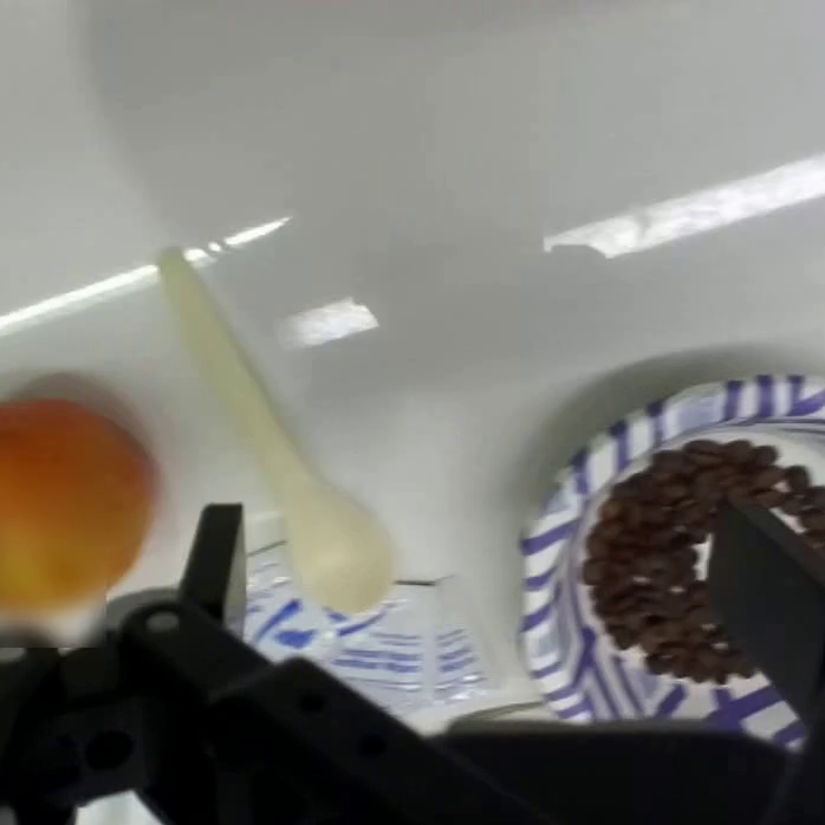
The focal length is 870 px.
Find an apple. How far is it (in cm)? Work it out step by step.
Position in the image: (36, 476)
Endpoints: (34, 400), (34, 612)
Size in pixels = 612 − 400 = 212 px
Physical size ≈ 7.1 cm
Distance = focal length × physical size / size in pixels = 870 × 7.1 / 212 = 29.1 cm
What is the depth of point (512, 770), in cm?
8.9
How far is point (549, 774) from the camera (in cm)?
8.9
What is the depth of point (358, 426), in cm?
30.9
